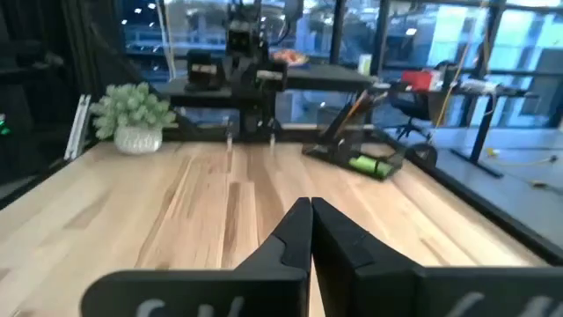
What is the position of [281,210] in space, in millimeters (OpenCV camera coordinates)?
(-7, 79, 437)

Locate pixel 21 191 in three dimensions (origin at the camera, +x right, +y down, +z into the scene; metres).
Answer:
(-0.412, 0.050, 0.441)

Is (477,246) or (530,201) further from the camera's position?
(530,201)

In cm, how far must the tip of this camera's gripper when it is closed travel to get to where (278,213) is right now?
32.7

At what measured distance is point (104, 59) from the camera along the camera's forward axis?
2.009 feet

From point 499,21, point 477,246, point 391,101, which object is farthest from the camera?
point 499,21

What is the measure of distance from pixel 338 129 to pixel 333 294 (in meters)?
0.56

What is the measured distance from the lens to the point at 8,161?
0.54 m

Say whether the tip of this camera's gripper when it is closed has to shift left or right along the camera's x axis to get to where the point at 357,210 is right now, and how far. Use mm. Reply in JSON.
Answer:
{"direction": "right", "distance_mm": 101}

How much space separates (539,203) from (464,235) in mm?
2610

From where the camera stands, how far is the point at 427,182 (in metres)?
0.56

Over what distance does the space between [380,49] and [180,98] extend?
3.14m

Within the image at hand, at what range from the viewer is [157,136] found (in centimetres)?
60.1

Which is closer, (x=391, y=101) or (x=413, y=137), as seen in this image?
(x=391, y=101)

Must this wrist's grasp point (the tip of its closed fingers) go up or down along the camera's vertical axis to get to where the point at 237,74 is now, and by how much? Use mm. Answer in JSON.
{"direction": "up", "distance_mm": 181}

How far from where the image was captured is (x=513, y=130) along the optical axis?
12.460ft

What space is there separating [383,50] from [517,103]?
1946 millimetres

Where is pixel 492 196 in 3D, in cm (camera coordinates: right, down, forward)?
(170.0, 31.3, 235.2)

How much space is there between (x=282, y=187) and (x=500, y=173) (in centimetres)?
310.2

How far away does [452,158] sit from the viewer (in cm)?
312.5

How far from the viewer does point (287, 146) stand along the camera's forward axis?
2.323 feet

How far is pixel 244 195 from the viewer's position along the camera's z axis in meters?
0.47

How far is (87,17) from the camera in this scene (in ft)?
1.87

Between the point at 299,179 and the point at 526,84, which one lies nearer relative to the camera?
the point at 299,179

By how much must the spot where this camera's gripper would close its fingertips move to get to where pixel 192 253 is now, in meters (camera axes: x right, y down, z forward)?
(-0.123, 0.093, 0.230)

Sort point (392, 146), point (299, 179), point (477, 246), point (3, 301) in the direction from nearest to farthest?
1. point (3, 301)
2. point (477, 246)
3. point (299, 179)
4. point (392, 146)

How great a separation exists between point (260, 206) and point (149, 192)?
186 millimetres
